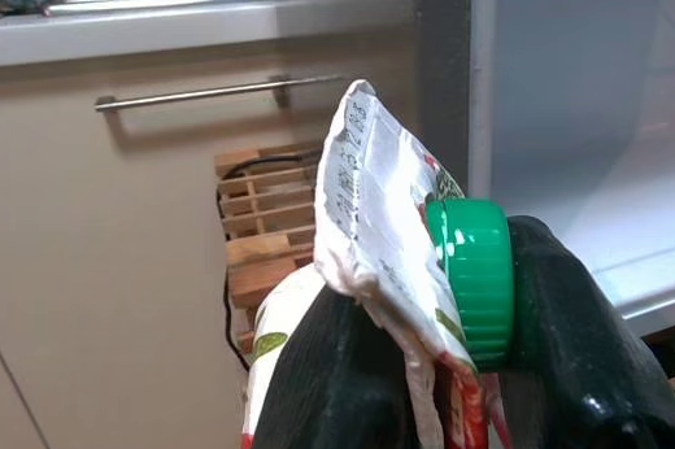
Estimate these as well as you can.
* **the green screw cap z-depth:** 3.0 in
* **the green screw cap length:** 0.9 in
